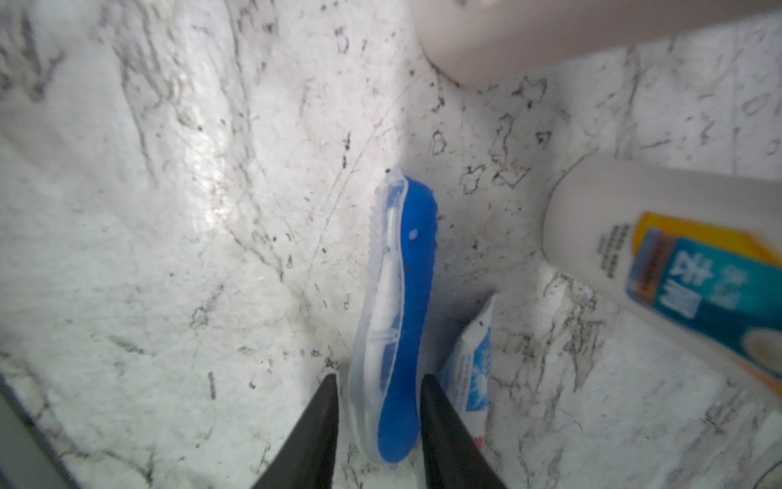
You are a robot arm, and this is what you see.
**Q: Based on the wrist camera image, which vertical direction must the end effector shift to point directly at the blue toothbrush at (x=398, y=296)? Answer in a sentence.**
Shift up, then it points at the blue toothbrush at (x=398, y=296).

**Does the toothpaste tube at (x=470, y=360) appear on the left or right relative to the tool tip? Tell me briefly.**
Right, judging by the image.

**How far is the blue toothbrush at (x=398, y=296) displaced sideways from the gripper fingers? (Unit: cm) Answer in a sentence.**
I'd say 0.4 cm to the right.

